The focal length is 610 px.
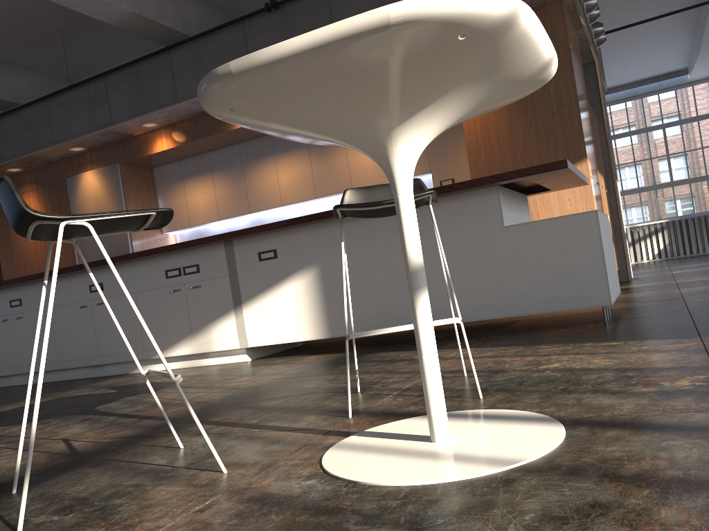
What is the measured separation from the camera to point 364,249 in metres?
4.10

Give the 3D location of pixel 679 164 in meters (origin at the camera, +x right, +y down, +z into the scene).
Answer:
(6.56, -2.51, 13.46)

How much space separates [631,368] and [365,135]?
4.30ft

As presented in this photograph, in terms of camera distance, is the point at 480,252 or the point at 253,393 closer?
the point at 253,393

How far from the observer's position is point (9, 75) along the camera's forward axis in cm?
793

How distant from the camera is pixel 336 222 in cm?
418

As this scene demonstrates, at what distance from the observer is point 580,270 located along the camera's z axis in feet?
11.6

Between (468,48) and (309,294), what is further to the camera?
(309,294)

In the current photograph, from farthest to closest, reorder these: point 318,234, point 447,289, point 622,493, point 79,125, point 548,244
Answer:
point 79,125 > point 318,234 > point 548,244 > point 447,289 > point 622,493

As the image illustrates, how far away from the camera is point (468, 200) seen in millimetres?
3790

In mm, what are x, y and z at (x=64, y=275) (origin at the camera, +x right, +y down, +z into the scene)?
(-2733, -29, 5293)

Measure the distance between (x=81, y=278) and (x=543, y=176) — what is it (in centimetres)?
389

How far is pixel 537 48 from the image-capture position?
1.40 m

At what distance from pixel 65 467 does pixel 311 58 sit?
1.54 m

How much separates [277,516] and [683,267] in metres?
8.67

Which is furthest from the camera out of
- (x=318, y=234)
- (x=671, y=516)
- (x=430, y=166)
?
(x=430, y=166)

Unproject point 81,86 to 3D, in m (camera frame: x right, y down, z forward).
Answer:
(-3.57, -2.30, 7.32)

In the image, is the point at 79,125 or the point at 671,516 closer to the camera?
the point at 671,516

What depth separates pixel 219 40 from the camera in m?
6.46

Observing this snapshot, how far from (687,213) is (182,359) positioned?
12113mm

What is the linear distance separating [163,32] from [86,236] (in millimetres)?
5599

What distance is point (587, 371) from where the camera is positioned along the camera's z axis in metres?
2.23

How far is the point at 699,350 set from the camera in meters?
2.29
